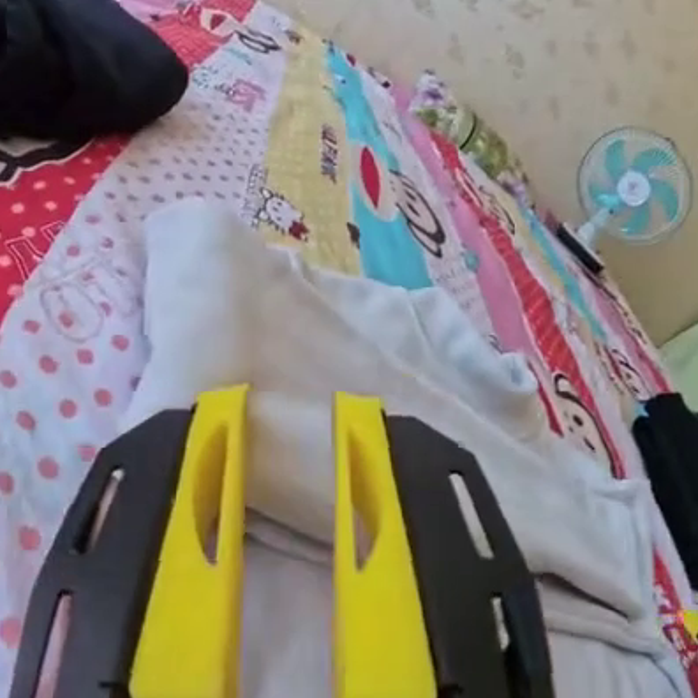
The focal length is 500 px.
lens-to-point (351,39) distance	1.60 m.
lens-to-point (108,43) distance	0.38 m.
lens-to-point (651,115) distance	1.80 m.
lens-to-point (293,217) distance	0.51 m.
